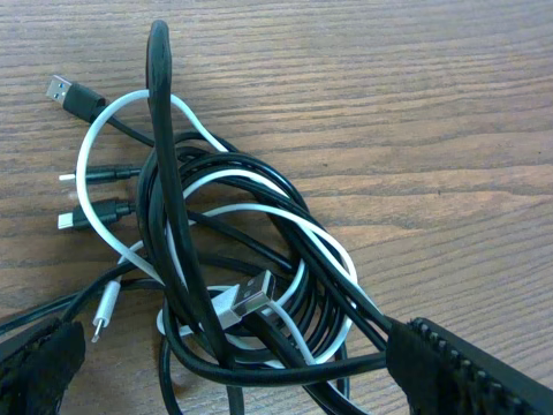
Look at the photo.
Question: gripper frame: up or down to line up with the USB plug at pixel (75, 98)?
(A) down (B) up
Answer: (B)

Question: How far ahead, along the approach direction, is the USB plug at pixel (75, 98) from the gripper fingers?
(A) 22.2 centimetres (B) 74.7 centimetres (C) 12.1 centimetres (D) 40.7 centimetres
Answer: (C)

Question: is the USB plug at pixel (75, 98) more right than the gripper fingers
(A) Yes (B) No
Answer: (B)

